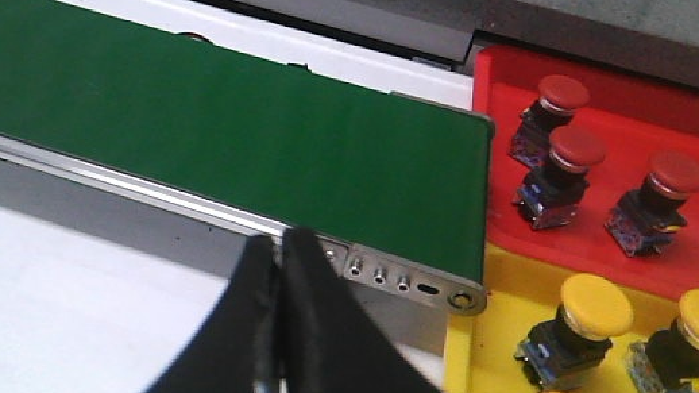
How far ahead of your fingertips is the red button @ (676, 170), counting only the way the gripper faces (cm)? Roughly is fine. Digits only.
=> 31
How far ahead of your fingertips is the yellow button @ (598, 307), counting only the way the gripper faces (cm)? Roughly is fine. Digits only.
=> 20
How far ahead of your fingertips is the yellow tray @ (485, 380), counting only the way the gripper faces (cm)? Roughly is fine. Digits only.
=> 22
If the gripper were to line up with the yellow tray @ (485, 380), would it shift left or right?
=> right
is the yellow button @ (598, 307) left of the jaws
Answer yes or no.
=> no
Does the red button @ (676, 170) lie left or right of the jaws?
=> right
